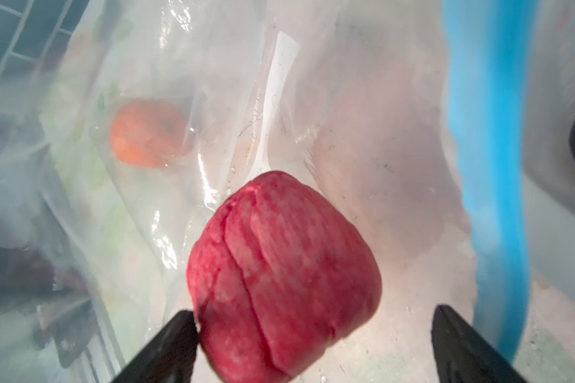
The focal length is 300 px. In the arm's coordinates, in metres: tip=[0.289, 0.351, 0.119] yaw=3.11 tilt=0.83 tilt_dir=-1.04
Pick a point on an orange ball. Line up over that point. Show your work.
Orange ball: at (152, 152)
Where the gripper would land: (306, 323)
Gap right in the picture ~ -0.249 m
Gap up in the picture ~ 0.095 m
Picture right, in the arm's axes = (cos(yaw), sin(yaw)) = (cos(3.11), sin(3.11)) = (-1.000, 0.032)
Picture up, in the arm's axes = (-sin(yaw), cos(yaw)) = (-0.032, -1.000)
Move = gap right * picture right + gap up * picture up = -0.249 * (-1.000, 0.032) + 0.095 * (-0.032, -1.000) = (0.246, -0.103) m
Target = tip + move = (0.289, 0.351) + (0.246, -0.103) = (0.535, 0.248) m
Length of the move = sqrt(0.246**2 + (-0.103)**2) = 0.267 m
Lined up to begin with (within 0.02 m)? 0.267 >= 0.02, so no
